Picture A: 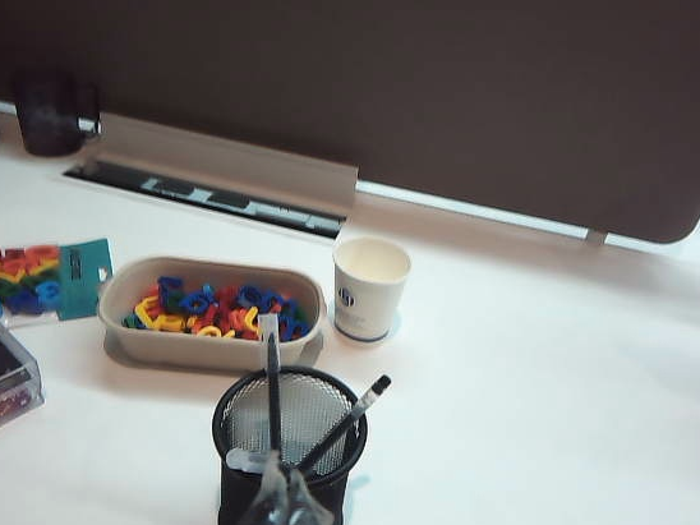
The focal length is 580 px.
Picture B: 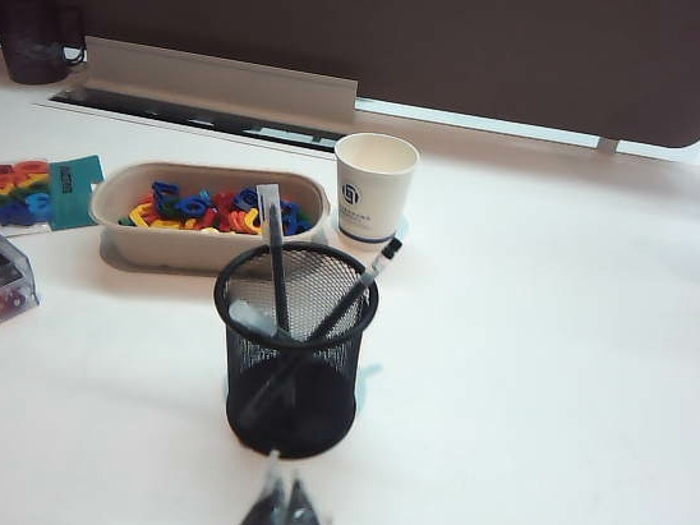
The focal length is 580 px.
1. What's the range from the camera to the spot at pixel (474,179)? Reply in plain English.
The distance between the lens and the spot at pixel (474,179) is 65.5 cm.
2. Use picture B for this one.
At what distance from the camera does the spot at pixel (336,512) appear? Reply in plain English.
The spot at pixel (336,512) is at a depth of 32.2 cm.
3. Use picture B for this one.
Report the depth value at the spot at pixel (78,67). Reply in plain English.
The z-distance from the camera to the spot at pixel (78,67) is 79.7 cm.
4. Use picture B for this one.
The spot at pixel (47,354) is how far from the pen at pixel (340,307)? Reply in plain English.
As the crow flies, the pen at pixel (340,307) to the spot at pixel (47,354) is 21.5 cm.
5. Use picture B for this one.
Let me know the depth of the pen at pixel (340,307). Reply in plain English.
The camera is separated from the pen at pixel (340,307) by 32.6 cm.
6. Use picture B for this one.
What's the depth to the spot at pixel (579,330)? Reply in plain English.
The camera is separated from the spot at pixel (579,330) by 46.4 cm.
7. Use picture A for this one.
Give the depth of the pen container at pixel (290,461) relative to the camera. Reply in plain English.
The image puts the pen container at pixel (290,461) at a depth of 36.9 cm.
